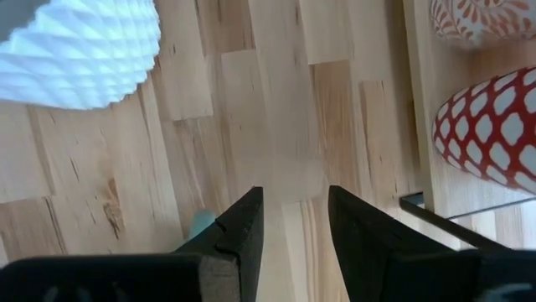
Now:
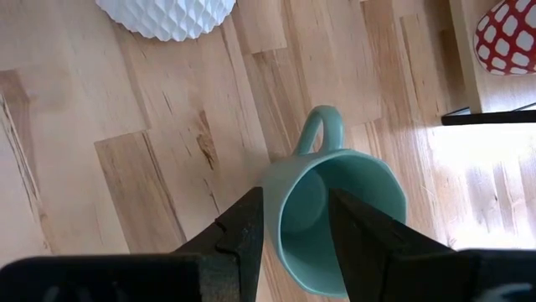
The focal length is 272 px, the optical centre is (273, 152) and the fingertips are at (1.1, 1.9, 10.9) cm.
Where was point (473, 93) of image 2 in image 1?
[427, 179]
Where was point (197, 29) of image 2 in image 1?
[104, 100]
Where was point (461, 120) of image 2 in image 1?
[419, 209]
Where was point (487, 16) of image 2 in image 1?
[448, 104]
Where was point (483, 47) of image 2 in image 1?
[439, 139]
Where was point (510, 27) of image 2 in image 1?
[462, 126]
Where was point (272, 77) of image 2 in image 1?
[193, 146]
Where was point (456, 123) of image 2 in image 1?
[416, 210]
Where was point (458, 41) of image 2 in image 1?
[417, 122]
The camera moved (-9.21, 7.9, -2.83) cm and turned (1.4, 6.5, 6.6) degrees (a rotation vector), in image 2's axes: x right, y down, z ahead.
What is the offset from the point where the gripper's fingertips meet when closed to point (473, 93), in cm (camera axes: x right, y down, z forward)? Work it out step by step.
In image 1: (427, 179)
Lens distortion: small
Corrected for the turn = (427, 179) rotated by (-1.4, -6.5, -6.6) degrees = (391, 169)
Disparity in x = 391 - 473 = -82 px
Pixels from centre = 391 - 273 = 118 px
Depth = (focal length · move right - pixels from centre · move ahead) / disparity = (272 · (-9.21) - 118 · (-2.83)) / (-82) = (-2505.12 - (-333.94)) / (-82) = -2171.18 / (-82) = 26.5 cm
Right of the camera ≈ 19.7 cm
Down from the camera ≈ -5.8 cm
From the fingertips = (right, down, depth) - fingertips = (19.7, -5.8, 26.5) - (1.1, 1.9, 10.9) = (18.6, -7.7, 15.6) cm
Would closing now pinch that exact spot? no
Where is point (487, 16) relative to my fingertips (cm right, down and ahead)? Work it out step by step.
In image 1: (448, 104)
Lens distortion: small
Corrected for the turn = (448, 104) rotated by (-1.4, -6.5, -6.6) degrees = (401, 97)
Disparity in x = 401 - 487 = -86 px
Pixels from centre = 401 - 273 = 128 px
Depth = (focal length · move right - pixels from centre · move ahead) / disparity = (272 · (-9.21) - 128 · (-2.83)) / (-86) = (-2505.12 - (-362.24)) / (-86) = -2142.88 / (-86) = 24.9 cm
Right of the camera ≈ 19.9 cm
Down from the camera ≈ -12.5 cm
From the fingertips = (right, down, depth) - fingertips = (19.9, -12.5, 24.9) - (1.1, 1.9, 10.9) = (18.8, -14.4, 14.0) cm
Would closing now pinch that exact spot? no
